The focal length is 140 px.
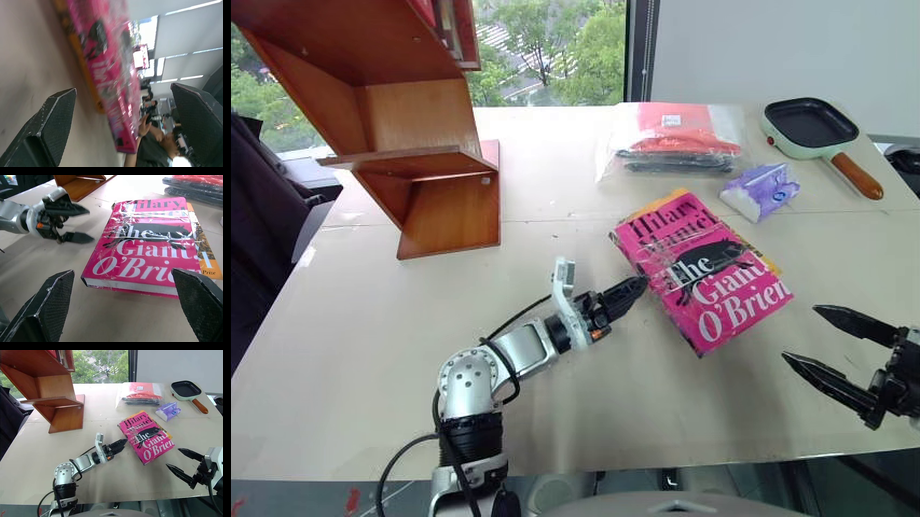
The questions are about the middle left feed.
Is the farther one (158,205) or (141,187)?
(141,187)

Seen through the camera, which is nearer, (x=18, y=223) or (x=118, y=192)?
(x=18, y=223)

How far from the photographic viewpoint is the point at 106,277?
175mm

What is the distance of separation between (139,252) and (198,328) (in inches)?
5.17

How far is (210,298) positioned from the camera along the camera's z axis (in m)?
0.063

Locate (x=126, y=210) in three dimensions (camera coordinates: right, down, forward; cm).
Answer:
(3.5, -9.8, 27.8)

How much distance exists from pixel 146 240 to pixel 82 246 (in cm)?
14.9

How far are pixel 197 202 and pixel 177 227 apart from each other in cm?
25.6

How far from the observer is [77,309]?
19.8cm

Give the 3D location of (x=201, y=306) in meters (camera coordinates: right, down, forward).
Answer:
(0.047, 0.024, 0.069)

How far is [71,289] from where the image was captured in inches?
3.76

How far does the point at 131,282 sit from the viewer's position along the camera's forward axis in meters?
0.166

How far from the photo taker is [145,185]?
0.505 m

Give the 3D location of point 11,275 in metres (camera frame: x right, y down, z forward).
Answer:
(-0.198, 0.034, 0.273)

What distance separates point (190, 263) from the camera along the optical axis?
0.171 metres

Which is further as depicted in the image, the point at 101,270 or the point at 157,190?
the point at 157,190

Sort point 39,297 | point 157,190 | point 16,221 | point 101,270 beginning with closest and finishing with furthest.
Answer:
point 39,297 → point 101,270 → point 16,221 → point 157,190

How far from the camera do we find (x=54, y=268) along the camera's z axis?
0.887ft

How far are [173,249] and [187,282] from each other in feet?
0.395

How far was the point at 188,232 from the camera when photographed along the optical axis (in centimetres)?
20.7

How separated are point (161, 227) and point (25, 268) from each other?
0.900 feet

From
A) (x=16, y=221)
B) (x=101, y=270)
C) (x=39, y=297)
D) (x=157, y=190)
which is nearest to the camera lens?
(x=39, y=297)

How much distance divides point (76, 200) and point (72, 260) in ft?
0.891
